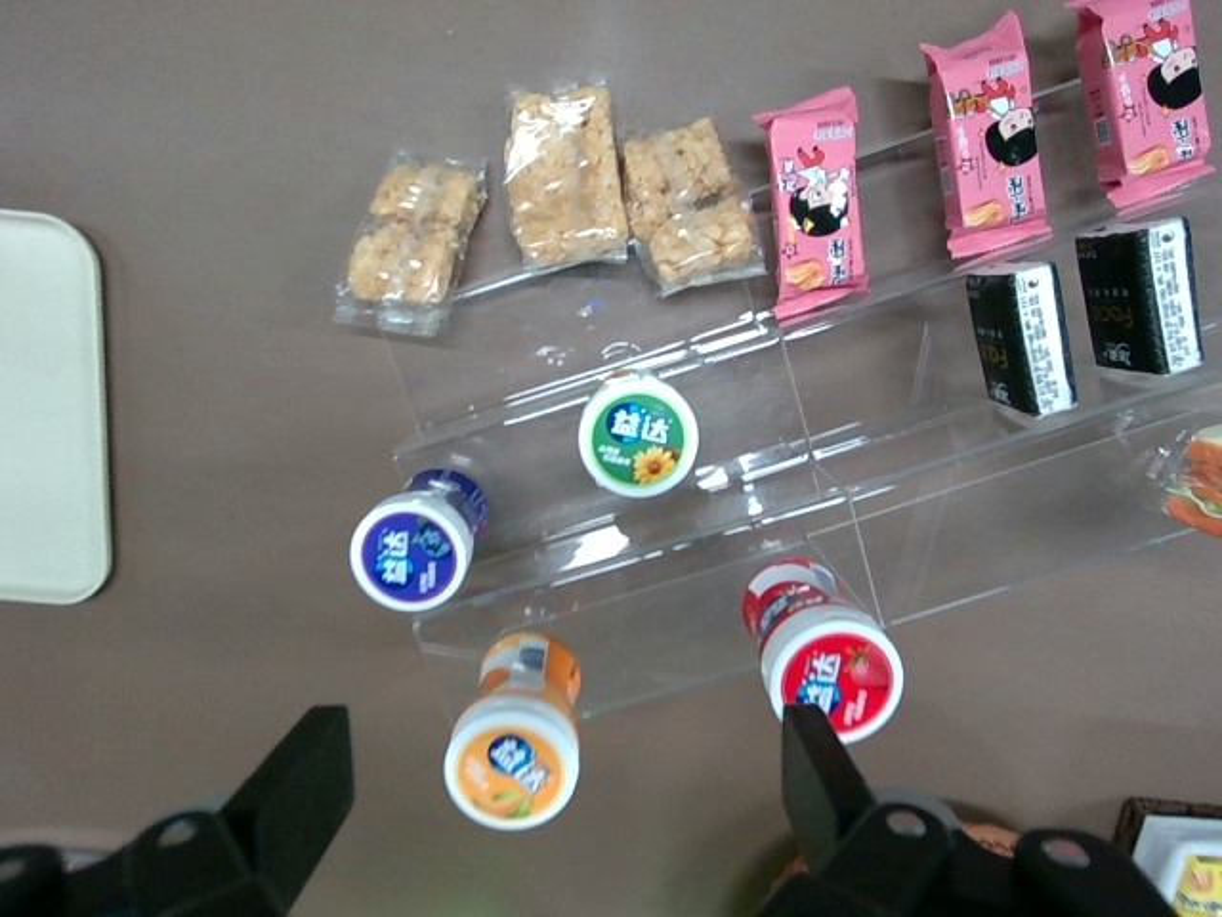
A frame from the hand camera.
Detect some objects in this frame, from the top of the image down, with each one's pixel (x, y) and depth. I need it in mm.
1. pink snack packet: [1140, 77]; 406 mm
2. pink snack packet: [980, 86]; 406 mm
3. pink snack packet: [820, 247]; 423 mm
4. black small box: [1137, 279]; 356 mm
5. black small box: [1016, 310]; 355 mm
6. clear acrylic display stand: [863, 436]; 510 mm
7. white plastic tray: [54, 486]; 512 mm
8. orange gum bottle: [512, 765]; 298 mm

